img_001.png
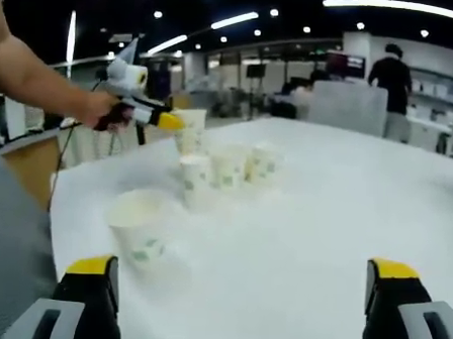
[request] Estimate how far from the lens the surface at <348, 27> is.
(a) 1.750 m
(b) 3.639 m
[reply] b
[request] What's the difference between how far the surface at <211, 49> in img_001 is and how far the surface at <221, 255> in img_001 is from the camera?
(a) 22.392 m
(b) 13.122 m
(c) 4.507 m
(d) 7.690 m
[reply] c
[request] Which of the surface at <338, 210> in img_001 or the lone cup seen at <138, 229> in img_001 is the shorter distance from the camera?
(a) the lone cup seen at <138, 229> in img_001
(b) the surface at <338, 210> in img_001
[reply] a
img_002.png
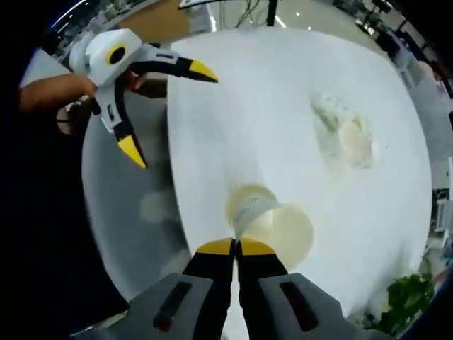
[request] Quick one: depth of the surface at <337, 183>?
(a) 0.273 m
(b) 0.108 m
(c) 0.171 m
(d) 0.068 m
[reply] a
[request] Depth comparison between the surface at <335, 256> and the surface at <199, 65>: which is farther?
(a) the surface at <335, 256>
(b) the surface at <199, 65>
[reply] a
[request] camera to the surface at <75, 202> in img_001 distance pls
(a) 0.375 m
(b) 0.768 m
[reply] a
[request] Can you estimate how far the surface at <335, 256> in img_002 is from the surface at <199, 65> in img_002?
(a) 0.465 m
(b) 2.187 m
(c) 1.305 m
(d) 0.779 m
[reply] a
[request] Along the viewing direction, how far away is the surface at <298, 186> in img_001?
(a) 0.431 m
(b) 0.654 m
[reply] a
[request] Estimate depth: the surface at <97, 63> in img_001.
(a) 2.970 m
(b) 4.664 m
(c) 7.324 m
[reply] b
